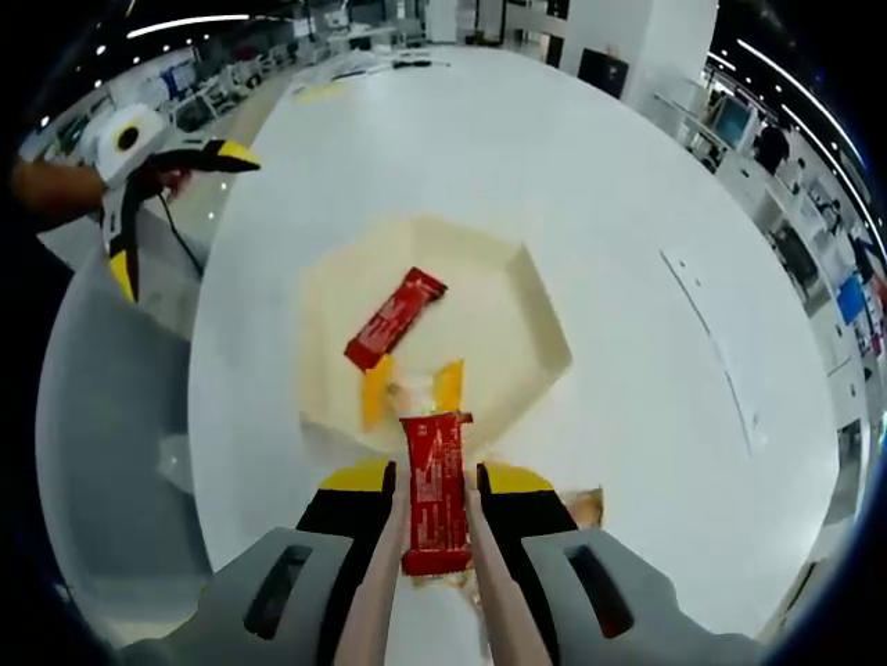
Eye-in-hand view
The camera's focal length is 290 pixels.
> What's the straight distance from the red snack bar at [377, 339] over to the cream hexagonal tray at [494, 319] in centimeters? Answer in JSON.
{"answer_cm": 9.6}
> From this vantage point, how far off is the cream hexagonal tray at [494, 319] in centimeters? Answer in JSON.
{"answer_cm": 24.2}
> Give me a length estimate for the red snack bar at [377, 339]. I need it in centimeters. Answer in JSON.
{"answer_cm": 9.7}
